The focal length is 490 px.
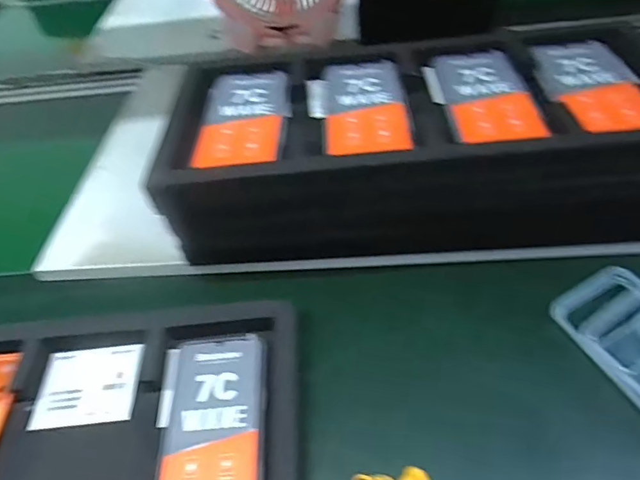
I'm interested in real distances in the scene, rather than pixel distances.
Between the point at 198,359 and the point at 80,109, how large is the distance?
759 mm

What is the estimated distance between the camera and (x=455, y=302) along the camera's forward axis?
48.8 centimetres

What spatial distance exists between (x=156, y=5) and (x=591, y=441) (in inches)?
42.07

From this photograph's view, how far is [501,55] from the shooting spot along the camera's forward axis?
510 mm

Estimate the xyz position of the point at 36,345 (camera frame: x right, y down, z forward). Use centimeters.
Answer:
(-26.3, 9.8, 45.0)

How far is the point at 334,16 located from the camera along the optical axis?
79.5 centimetres

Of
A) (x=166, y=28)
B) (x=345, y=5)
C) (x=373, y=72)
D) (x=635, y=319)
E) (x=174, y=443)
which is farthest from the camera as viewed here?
(x=166, y=28)

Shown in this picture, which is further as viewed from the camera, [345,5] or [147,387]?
[345,5]

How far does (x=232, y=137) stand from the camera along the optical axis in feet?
1.481

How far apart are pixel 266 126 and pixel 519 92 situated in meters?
0.245

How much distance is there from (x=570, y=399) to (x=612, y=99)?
26.9 centimetres

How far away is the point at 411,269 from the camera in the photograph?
0.511m

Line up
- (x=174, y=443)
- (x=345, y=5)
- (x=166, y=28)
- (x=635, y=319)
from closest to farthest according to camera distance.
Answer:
(x=174, y=443)
(x=635, y=319)
(x=345, y=5)
(x=166, y=28)

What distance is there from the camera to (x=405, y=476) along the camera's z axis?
32.9cm

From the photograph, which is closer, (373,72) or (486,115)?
(486,115)

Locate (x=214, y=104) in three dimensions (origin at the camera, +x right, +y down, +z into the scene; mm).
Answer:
(-108, -138, 493)

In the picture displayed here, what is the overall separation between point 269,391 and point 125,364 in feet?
0.478

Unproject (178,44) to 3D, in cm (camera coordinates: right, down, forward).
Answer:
(-25.7, -35.6, 88.4)

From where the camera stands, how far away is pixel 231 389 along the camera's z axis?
40.7 centimetres

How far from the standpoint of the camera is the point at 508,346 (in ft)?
1.460

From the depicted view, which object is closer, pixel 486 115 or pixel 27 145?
pixel 486 115

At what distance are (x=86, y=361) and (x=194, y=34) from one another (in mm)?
669

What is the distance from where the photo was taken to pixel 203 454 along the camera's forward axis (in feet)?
1.230
